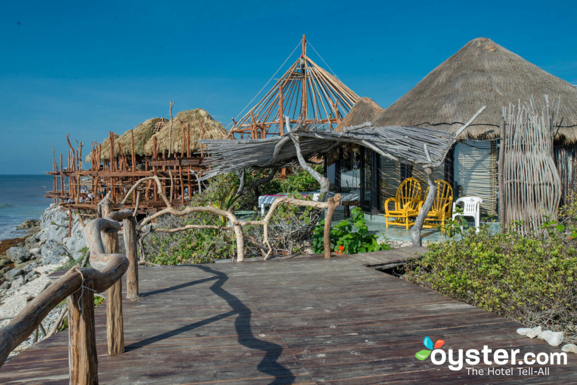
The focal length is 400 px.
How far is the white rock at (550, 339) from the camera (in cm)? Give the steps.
Edge pixels: (537, 336), (563, 339)
Physical size ≈ 17.2 cm
Size in pixels = √((563 - 537)² + (339 - 336)²) = 26 px
Distance from the camera = focal length · physical size / size in pixels = 400 · 17.2 / 26 = 264.6 cm
